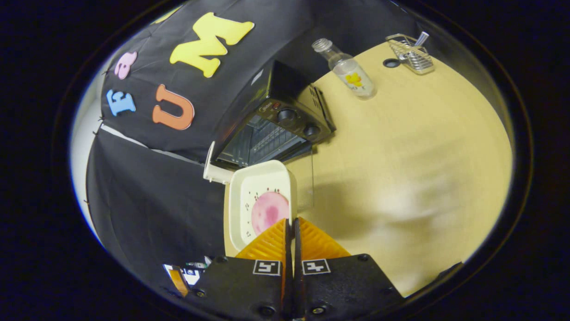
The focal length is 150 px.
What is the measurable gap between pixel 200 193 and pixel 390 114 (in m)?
1.308

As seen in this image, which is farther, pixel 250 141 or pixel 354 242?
pixel 250 141

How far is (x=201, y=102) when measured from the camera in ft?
2.012

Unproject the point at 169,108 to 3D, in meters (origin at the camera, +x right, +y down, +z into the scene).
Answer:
(-0.652, -0.331, 0.585)

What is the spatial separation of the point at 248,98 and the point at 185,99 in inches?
21.21

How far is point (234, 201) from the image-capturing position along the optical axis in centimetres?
23.1

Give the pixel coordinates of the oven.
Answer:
[279,125]

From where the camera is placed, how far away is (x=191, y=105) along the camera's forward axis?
617 millimetres

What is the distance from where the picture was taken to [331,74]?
0.439 metres

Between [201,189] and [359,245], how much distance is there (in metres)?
1.167

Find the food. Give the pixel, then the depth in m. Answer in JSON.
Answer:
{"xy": [269, 211], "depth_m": 0.176}

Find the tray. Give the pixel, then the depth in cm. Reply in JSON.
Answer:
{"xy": [261, 181], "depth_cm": 21.1}

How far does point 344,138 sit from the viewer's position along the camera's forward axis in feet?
1.077

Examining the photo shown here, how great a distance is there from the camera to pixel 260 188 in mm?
209

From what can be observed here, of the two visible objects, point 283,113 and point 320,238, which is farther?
point 283,113

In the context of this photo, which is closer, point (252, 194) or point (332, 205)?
point (252, 194)

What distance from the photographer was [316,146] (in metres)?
0.393

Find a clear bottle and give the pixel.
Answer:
[349,72]

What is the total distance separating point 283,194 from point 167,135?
1.021 metres

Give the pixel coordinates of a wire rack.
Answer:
[411,49]

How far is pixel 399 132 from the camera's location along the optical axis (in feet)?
0.719

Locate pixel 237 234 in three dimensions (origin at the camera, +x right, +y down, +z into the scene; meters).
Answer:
(-0.079, 0.135, 0.206)
